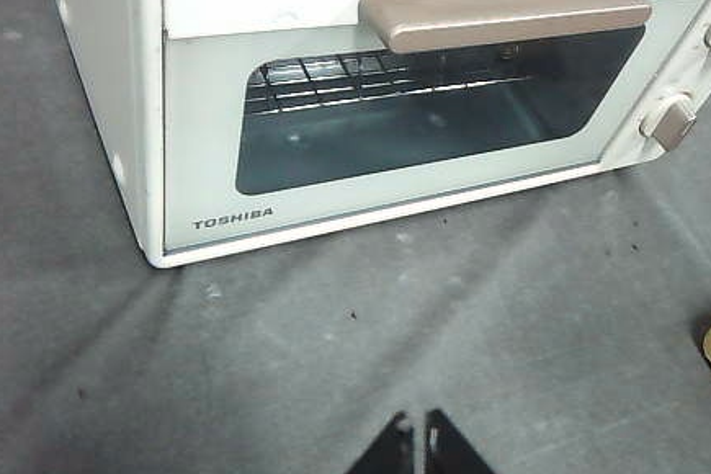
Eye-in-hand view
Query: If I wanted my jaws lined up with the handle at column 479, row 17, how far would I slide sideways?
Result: Right 23 mm
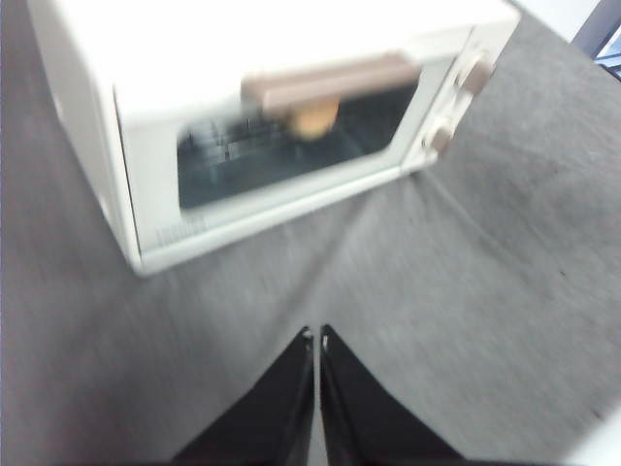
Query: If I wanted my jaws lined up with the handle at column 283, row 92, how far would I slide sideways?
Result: Left 21 mm
